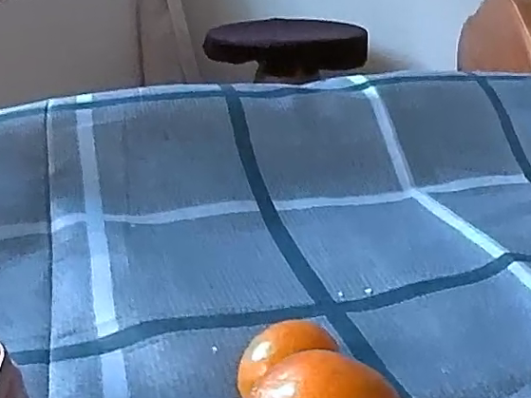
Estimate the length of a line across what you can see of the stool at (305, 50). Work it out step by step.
Physical span: about 59.8 cm
Opposite edges: (203, 50), (368, 50)
Span in pixels = 368 - 203 = 165 px
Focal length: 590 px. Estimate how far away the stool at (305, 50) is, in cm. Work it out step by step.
Depth = focal length * physical span / span in pixels = 590 * 59.8 / 165 = 213.8 cm
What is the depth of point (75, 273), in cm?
28.7
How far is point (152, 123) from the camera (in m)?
0.37
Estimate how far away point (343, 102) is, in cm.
41.1
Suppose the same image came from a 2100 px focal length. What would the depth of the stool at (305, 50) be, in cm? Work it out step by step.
Depth = focal length * physical span / span in pixels = 2100 * 59.8 / 165 = 761.1 cm
